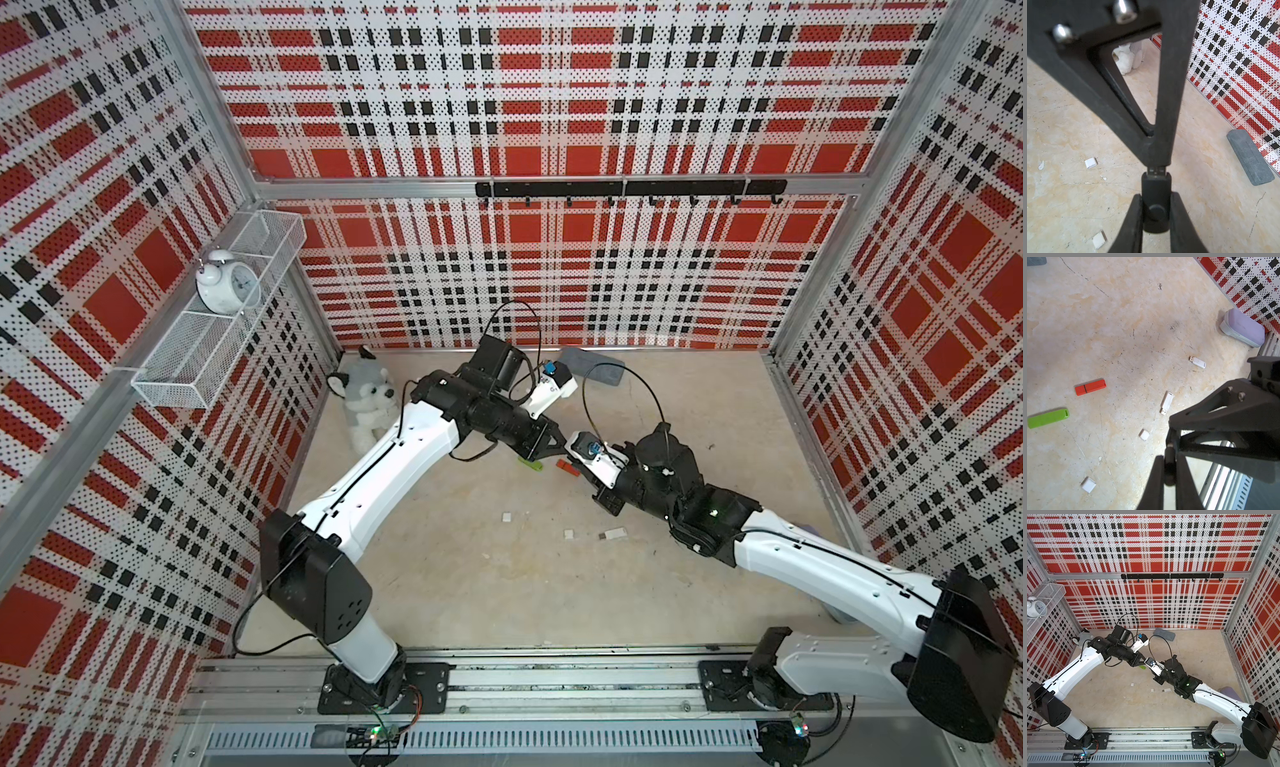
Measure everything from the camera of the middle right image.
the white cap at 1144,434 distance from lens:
325 mm.
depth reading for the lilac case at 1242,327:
433 mm.
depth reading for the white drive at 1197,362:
399 mm.
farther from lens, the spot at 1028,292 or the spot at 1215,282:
The spot at 1215,282.
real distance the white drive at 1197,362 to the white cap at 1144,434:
233 mm.
